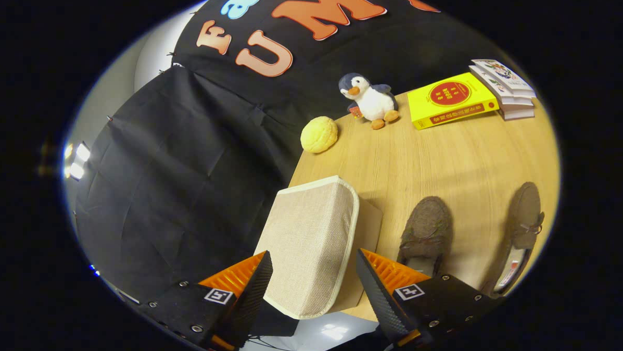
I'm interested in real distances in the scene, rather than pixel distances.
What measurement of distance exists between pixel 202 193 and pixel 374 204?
3.094ft

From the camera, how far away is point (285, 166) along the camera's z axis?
115.3 centimetres

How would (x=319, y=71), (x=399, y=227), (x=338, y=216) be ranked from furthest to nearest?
(x=319, y=71), (x=399, y=227), (x=338, y=216)

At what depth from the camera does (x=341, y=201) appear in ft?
0.81

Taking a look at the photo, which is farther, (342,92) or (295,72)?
(295,72)

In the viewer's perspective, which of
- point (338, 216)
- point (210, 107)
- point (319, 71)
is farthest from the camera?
point (210, 107)

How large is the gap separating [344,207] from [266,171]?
37.39 inches

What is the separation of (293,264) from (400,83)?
2.575 feet

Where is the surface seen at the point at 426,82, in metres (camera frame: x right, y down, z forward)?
(0.452, -0.433, 0.456)

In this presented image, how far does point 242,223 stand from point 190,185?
1.409 feet

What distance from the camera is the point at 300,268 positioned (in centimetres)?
20.9

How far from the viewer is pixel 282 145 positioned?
1131mm

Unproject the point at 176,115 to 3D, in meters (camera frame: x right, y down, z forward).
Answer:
(-0.897, -0.473, 0.801)

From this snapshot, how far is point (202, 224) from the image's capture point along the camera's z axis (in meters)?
0.83

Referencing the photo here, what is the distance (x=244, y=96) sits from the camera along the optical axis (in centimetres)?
101.2

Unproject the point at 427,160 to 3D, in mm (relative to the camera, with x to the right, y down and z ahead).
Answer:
(274, -46, 338)

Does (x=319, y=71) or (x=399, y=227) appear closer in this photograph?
(x=399, y=227)

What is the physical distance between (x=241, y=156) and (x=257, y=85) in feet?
1.76

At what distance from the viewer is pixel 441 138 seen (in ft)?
1.07

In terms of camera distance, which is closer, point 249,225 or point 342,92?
point 342,92

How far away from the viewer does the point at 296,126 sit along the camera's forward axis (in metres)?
1.13

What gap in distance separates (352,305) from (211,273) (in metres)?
1.00

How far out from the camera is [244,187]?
1.03m
